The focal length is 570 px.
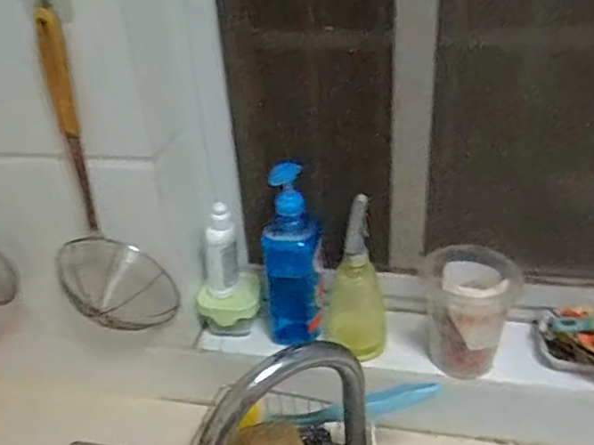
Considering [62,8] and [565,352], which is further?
[565,352]

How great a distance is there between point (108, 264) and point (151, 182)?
11.9cm

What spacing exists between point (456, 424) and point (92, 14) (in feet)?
2.297

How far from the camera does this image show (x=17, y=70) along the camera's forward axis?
86.0 centimetres

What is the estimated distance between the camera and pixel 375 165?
2.535ft

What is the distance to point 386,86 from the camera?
712mm

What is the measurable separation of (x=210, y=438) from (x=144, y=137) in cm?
35.8

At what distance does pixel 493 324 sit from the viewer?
71.2 centimetres

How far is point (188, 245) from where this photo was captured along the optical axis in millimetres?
796

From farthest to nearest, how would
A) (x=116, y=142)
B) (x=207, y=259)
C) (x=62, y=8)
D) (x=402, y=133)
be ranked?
(x=207, y=259)
(x=402, y=133)
(x=116, y=142)
(x=62, y=8)

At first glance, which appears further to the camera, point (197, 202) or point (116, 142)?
point (197, 202)

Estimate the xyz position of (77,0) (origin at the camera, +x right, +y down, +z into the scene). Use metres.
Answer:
(-0.231, -0.233, 0.598)

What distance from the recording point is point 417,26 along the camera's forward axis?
65.7 cm

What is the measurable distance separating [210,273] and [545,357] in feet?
1.547

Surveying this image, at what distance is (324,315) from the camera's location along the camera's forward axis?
81.1 centimetres

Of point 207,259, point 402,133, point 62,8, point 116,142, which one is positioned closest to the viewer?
point 62,8

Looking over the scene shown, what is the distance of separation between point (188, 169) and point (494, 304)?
425 millimetres

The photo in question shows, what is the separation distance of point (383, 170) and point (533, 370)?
341mm

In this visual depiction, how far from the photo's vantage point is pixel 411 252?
0.827m

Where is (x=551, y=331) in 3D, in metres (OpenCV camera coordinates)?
(0.345, 0.148, 0.767)

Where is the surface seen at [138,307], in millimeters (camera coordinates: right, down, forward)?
(-211, 113, 757)

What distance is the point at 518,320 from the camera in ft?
2.764

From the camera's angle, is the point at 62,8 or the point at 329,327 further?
the point at 329,327
